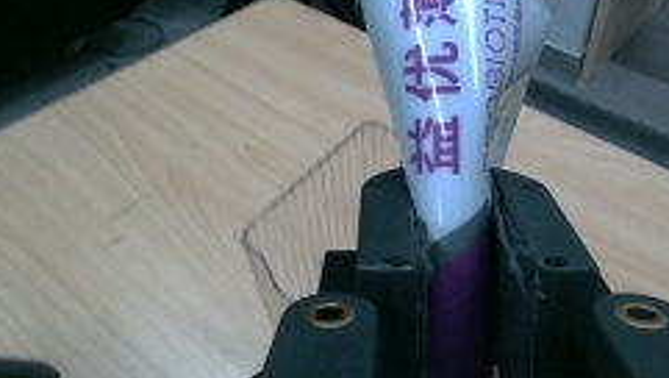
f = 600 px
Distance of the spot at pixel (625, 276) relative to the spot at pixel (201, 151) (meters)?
roughly 0.314 m
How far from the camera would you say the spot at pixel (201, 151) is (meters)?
The camera is 0.469 m from the spot at pixel (201, 151).
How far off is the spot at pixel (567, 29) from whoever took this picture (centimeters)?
I'd estimate 143.1 cm.
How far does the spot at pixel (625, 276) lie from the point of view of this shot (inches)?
Estimated at 14.3 in.
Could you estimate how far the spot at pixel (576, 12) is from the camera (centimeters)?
That's 139.1 cm.
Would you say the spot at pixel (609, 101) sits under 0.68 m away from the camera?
No
